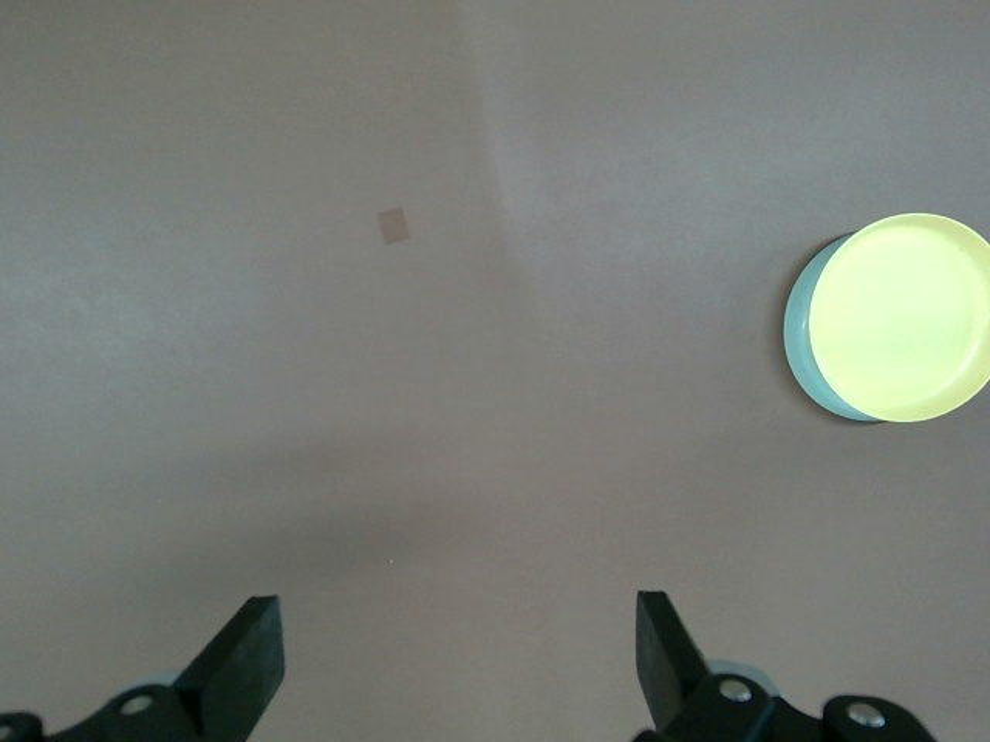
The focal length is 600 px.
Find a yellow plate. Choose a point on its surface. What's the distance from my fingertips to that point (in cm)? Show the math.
Where the fingertips would meet: pixel (462, 604), depth ~ 16.4 cm
Yellow plate: pixel (901, 317), depth ~ 54.8 cm
Forward = object depth - fingertip depth = 54.8 - 16.4 = 38.4 cm
Right of the fingertips ~ 38.0 cm
Down from the fingertips ~ -11.8 cm
Total distance = sqrt(forward**2 + right**2 + down**2) = sqrt(38.4**2 + 38.0**2 + (-11.8)**2) = 55.3 cm
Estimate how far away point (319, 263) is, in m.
0.55
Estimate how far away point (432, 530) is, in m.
0.57
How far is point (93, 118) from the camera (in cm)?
53.1
